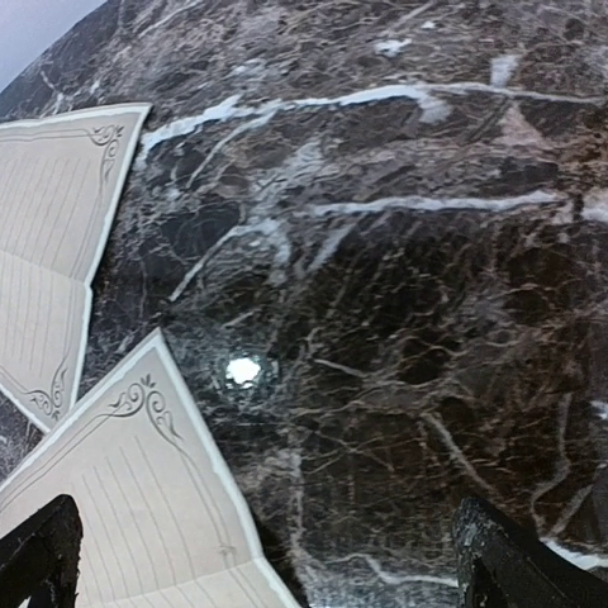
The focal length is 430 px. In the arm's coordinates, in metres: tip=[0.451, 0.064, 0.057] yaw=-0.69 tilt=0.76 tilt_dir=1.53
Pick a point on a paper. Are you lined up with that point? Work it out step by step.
Paper: pixel (42, 180)
Spot straight below the gripper: (335, 482)
Error right in the picture ≈ -0.184 m
Error up in the picture ≈ 0.149 m
Picture right, in the arm's axes = (cos(yaw), sin(yaw)) = (cos(-0.69), sin(-0.69)) = (0.771, -0.637)
Picture up, in the arm's axes = (-sin(yaw), cos(yaw)) = (0.637, 0.771)
Move = error right × picture right + error up × picture up = -0.184 × (0.771, -0.637) + 0.149 × (0.637, 0.771) = (-0.047, 0.232) m
Goal = tip + move = (0.451, 0.064) + (-0.047, 0.232) = (0.404, 0.296) m
Distance to move = √((-0.047)² + 0.232²) = 0.237 m
Lined up (within 0.02 m)? 0.237 ≥ 0.02, so no
